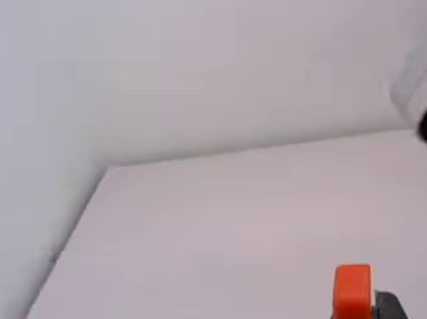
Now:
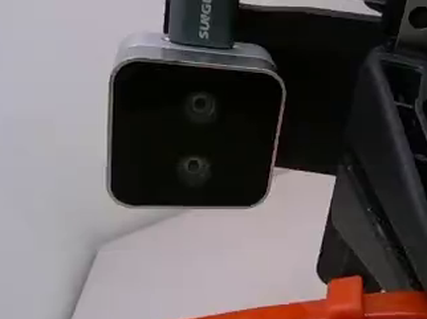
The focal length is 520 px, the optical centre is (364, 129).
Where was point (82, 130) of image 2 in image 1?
[121, 51]
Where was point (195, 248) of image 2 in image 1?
[207, 191]
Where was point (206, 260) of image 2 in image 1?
[217, 205]
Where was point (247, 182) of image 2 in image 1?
moved
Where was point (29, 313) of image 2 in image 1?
[39, 213]
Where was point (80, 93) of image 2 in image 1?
[129, 15]
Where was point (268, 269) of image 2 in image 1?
[278, 228]
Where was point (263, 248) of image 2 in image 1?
[275, 207]
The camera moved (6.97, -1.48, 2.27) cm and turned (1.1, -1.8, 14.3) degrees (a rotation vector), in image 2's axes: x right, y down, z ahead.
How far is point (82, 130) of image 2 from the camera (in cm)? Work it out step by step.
Same point in image 1: (121, 51)
Lens distortion: small
With the camera's turn undone = (121, 51) rotated by (-1.1, 1.8, -14.3) degrees = (131, 121)
Shift in x = 131 - 82 = 49 px
Pixels from centre = 131 - 364 = -233 px
Depth = (focal length * move right - pixels from centre * move ahead) / shift = (520 * 6.97 - (-233) * 2.27) / 49 = (3624.4 - (-528.91)) / 49 = 4153.31 / 49 = 84.8 cm
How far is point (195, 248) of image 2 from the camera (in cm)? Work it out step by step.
Same point in image 1: (207, 191)
Lens distortion: small
With the camera's turn undone = (207, 191) rotated by (-1.1, 1.8, -14.3) degrees = (245, 235)
Shift in x = 245 - 195 = 50 px
Pixels from centre = 245 - 364 = -119 px
Depth = (focal length * move right - pixels from centre * move ahead) / shift = (520 * 6.97 - (-119) * 2.27) / 50 = (3624.4 - (-270.13)) / 50 = 3894.53 / 50 = 77.9 cm
